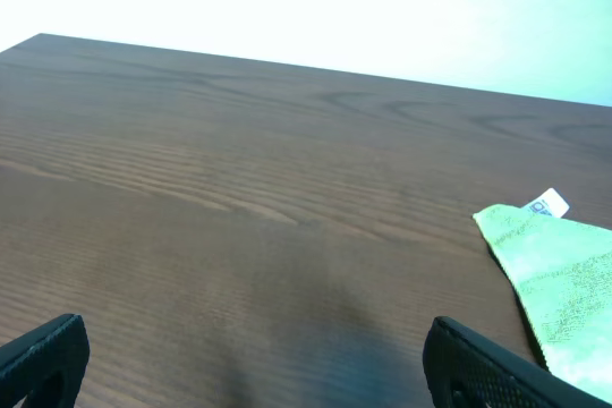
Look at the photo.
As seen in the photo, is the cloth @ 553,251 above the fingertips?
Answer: yes
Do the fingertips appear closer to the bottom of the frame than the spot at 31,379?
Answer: no
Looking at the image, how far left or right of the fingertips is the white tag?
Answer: right: 0.29 m
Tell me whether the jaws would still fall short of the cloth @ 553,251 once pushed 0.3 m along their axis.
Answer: no
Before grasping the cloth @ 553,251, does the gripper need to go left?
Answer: no
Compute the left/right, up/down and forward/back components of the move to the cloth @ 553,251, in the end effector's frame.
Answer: right: 0.23 m / down: 0.08 m / forward: 0.16 m
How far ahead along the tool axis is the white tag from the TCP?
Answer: 0.25 m
